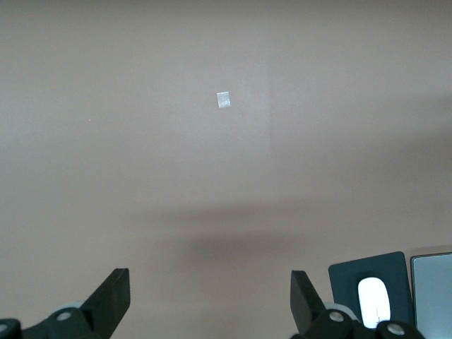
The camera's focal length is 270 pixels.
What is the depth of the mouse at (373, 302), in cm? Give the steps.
Physical size ≈ 6.1 cm
Edge pixels: (359, 304), (389, 300)
Apparent size = √((389 - 359)² + (304 - 300)²) = 30 px
Depth = focal length · physical size / apparent size = 270 · 6.1 / 30 = 54.9 cm
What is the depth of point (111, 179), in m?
0.574
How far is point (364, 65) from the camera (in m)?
0.539
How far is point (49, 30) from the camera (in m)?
0.548
